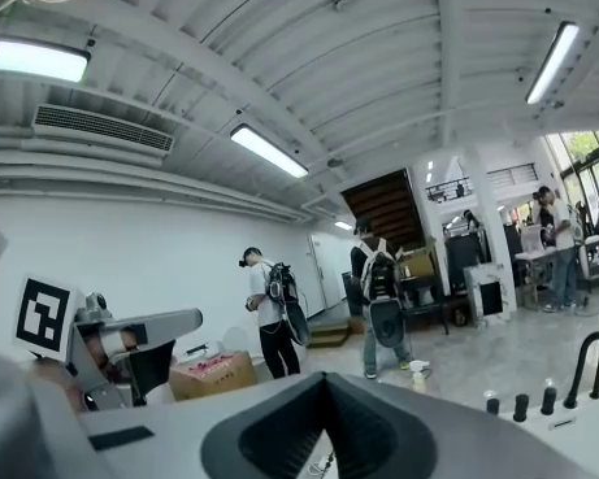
Estimate the camera's range to the surface at (477, 310).
Answer: 1.73 meters.
Given the surface at (460, 332) and the surface at (346, 256), return the one farther from the camera.
Answer: The surface at (346, 256).
Estimate the camera's range to the surface at (360, 129).
Answer: 2.35 meters.
